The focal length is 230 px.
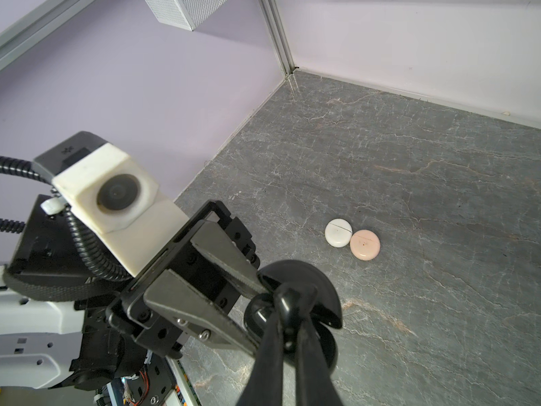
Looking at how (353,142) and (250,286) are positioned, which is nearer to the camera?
(250,286)

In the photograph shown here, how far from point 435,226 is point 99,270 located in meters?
0.44

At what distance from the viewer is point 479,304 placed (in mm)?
300

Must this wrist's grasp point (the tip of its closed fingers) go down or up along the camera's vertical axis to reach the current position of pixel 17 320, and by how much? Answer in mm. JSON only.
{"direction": "down", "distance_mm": 54}

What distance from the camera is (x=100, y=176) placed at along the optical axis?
0.372 feet

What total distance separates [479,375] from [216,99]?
2.427ft

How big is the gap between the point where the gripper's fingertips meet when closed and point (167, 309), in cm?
8.2

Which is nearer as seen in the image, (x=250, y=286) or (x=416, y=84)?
(x=250, y=286)

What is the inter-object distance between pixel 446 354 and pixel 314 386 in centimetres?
35.3

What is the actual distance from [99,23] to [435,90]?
70.3 centimetres

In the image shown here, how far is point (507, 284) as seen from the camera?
0.975 feet

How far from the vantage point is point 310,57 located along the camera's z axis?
26.74 inches

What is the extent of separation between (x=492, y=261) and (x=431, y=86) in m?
0.37

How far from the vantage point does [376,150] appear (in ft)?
1.55

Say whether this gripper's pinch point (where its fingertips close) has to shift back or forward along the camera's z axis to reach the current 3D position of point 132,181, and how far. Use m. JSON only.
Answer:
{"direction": "forward", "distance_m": 0.031}

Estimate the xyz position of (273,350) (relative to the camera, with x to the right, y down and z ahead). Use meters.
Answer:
(0.001, 0.044, 0.074)

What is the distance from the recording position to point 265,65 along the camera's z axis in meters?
0.71

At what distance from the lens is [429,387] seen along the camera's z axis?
0.940 feet

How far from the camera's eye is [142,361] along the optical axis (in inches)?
17.39

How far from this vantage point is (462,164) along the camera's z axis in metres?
0.39

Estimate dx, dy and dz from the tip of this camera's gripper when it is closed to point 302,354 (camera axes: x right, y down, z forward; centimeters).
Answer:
(0.3, -0.3, -2.3)

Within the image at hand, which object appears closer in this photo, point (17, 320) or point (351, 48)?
point (17, 320)

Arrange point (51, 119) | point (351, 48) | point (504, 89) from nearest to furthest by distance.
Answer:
1. point (504, 89)
2. point (51, 119)
3. point (351, 48)

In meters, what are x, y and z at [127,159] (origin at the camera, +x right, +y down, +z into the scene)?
(-0.073, -0.021, 0.121)

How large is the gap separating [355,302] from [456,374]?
0.14 metres

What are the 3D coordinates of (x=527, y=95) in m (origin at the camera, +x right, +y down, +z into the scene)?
(0.458, -0.178, 0.368)

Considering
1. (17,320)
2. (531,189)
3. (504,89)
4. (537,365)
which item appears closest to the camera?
(17,320)
